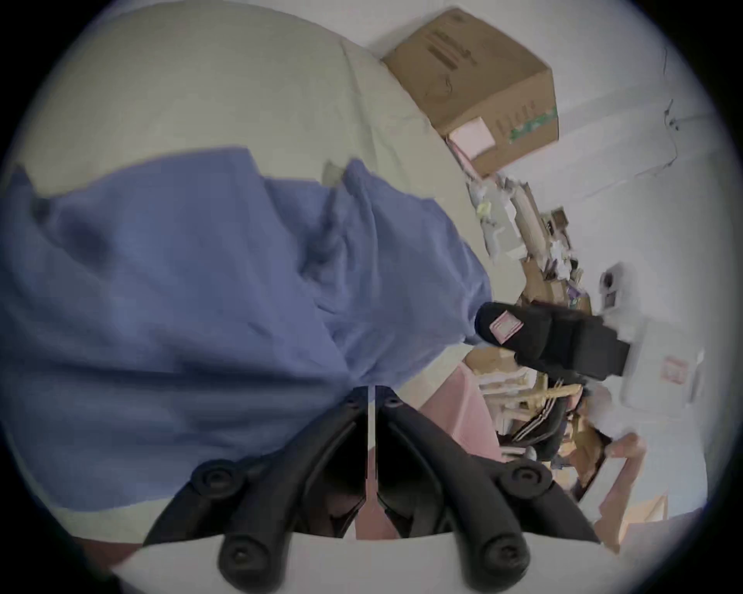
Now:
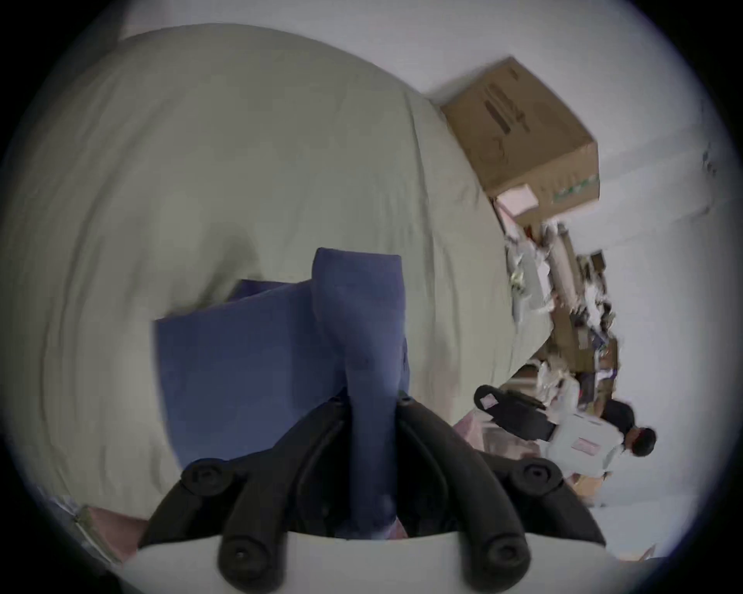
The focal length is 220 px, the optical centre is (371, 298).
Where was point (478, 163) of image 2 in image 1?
[426, 104]
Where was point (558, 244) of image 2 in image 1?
[520, 192]
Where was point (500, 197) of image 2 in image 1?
[453, 135]
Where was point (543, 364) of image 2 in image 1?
hidden
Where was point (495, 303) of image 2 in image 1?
[465, 224]
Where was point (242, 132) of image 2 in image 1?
out of view
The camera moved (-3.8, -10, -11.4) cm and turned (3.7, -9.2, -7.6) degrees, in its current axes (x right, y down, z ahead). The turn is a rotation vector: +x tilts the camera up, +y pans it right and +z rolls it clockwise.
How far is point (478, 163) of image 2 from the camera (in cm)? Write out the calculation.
Same point in image 1: (426, 104)
Lens distortion: too large to triangulate
Estimated depth ~ 68.6 cm
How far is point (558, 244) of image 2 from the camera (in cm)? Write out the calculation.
Same point in image 1: (520, 192)
Lens distortion: too large to triangulate
Estimated depth ~ 94.9 cm
